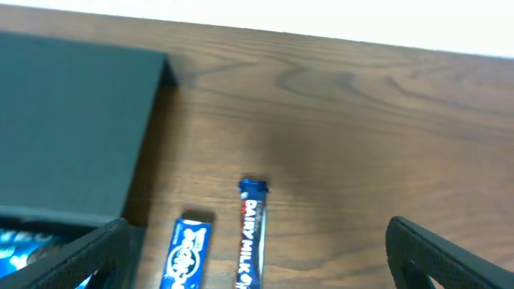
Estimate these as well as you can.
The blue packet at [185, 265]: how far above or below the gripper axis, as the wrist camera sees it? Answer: down 15.2 cm
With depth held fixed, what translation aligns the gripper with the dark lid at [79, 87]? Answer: left 17.7 cm, up 1.5 cm
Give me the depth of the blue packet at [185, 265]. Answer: 26.4 cm
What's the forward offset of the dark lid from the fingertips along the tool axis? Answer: 18.5 cm
